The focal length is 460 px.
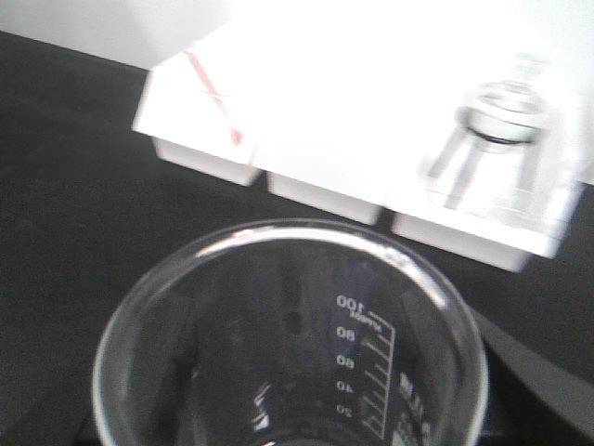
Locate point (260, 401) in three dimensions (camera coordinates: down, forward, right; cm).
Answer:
(5.0, 12.0, -1.0)

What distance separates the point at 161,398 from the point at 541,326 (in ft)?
1.417

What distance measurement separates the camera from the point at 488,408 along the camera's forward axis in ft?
0.269

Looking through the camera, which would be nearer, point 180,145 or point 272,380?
point 272,380

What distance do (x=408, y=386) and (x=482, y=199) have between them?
1.531 feet

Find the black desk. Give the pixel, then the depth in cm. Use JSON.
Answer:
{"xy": [65, 177], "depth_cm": 55.3}

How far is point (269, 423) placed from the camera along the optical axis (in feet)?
0.401

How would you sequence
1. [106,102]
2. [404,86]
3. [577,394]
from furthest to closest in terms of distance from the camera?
[106,102], [404,86], [577,394]

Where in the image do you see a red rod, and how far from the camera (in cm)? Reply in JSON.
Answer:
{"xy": [213, 95], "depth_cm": 60.8}

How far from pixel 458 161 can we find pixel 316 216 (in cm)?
19.4

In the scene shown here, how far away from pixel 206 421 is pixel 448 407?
57 mm

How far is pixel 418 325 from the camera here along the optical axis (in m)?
0.095

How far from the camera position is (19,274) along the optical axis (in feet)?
1.438

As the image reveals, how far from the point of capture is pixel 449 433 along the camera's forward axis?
2.99 inches

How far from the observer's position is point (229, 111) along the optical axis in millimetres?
611

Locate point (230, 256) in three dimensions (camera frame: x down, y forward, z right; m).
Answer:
(0.011, 0.100, -0.015)

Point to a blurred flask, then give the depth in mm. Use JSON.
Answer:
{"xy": [505, 116], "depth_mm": 446}

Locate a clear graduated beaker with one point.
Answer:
(287, 358)

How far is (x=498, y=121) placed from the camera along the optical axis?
0.448 m

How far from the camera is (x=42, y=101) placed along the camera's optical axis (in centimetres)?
67.9
